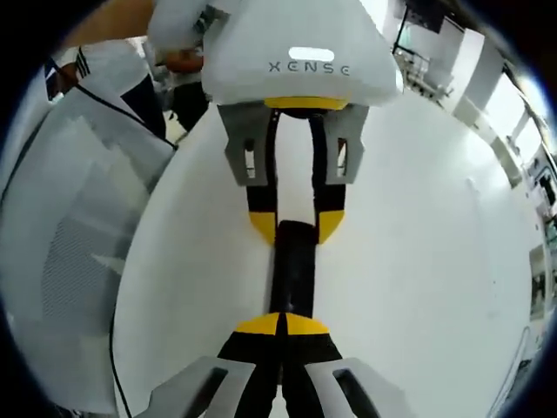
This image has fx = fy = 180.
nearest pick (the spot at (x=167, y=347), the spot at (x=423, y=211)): the spot at (x=167, y=347)
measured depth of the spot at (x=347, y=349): 13.9 cm
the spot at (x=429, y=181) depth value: 22.4 cm
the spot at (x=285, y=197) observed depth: 20.4 cm
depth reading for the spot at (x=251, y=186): 13.0 cm
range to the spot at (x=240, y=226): 18.9 cm
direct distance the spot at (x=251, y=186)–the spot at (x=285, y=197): 7.8 cm
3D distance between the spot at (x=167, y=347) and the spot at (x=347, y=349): 18.3 cm
